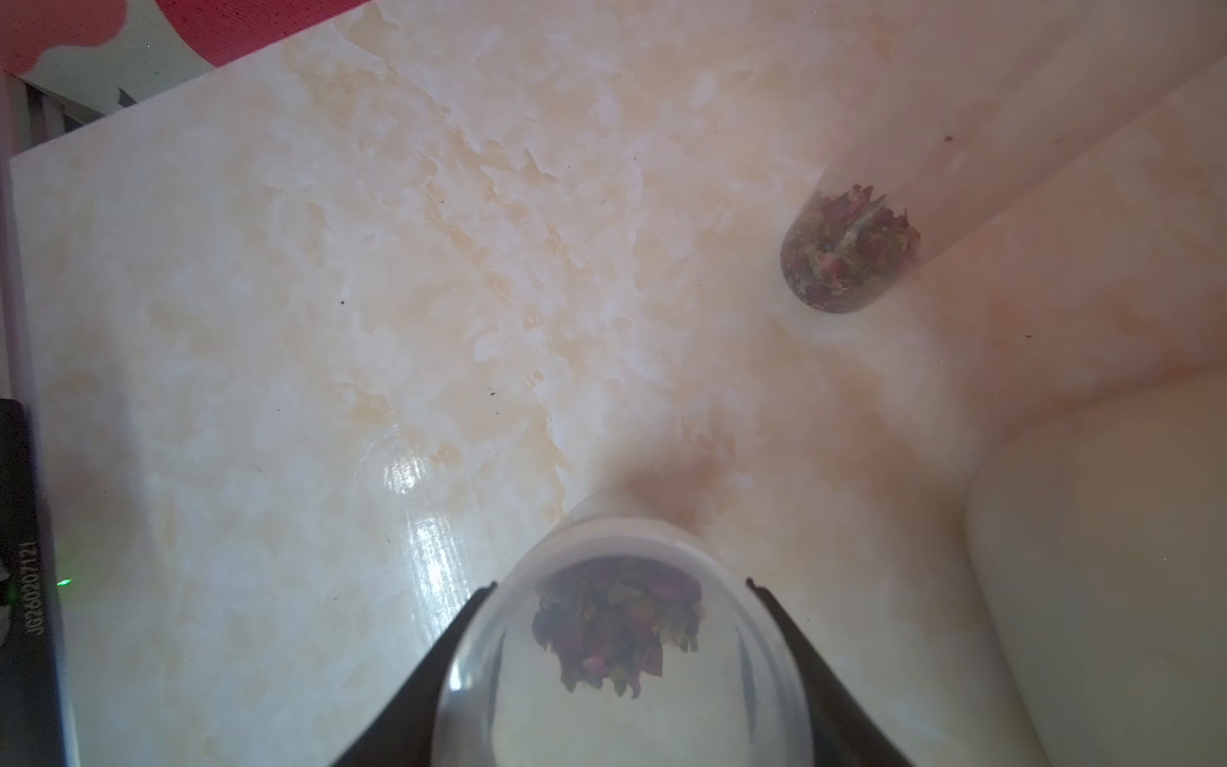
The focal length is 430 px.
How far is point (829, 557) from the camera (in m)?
0.20
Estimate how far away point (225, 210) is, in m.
0.25
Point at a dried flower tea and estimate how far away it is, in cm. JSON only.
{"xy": [850, 248], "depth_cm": 17.8}
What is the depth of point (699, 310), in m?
0.22
